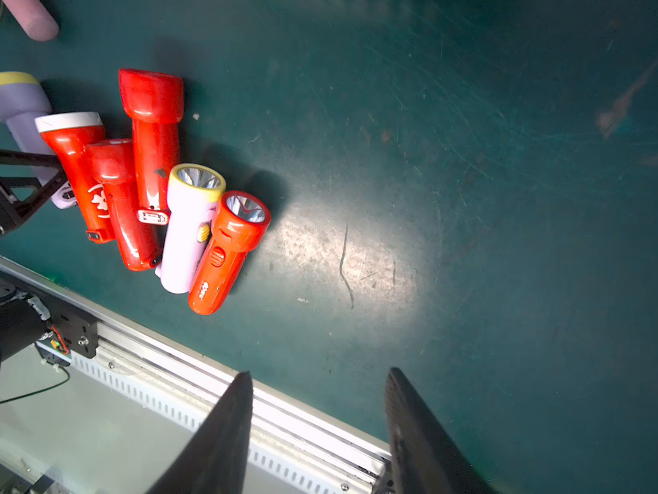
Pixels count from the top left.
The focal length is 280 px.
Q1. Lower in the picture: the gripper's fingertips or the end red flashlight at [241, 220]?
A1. The gripper's fingertips are lower in the picture.

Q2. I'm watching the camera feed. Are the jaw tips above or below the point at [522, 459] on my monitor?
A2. In the 2D image, the jaw tips are above the point at [522, 459].

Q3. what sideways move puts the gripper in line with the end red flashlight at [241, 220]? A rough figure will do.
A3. Best guess: 6 centimeters left.

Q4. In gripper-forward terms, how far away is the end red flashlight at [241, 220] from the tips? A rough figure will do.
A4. Estimated 14 centimeters.

